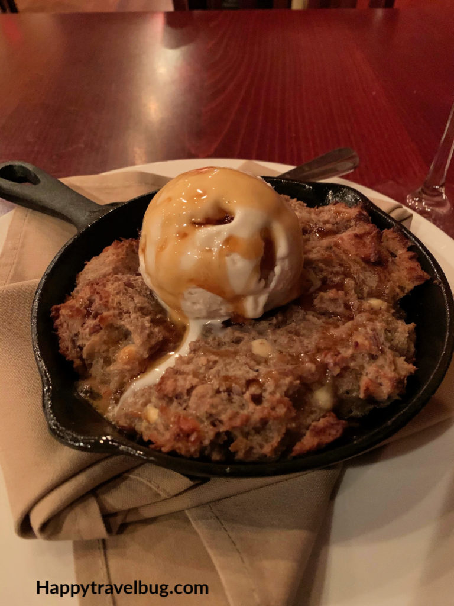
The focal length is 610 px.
distance from camera to the scoop of vanilla ice cream	0.219 meters
depth to the metal spoon handle seen at (325, 166)	0.330 meters
nearest pick (the point at (372, 144), the point at (377, 512))	the point at (377, 512)
the point at (226, 117) depth value	0.437 meters
depth to the point at (222, 111)	0.444 meters
straight-line distance the metal spoon handle seen at (325, 166) to the point at (226, 117)	0.133 meters
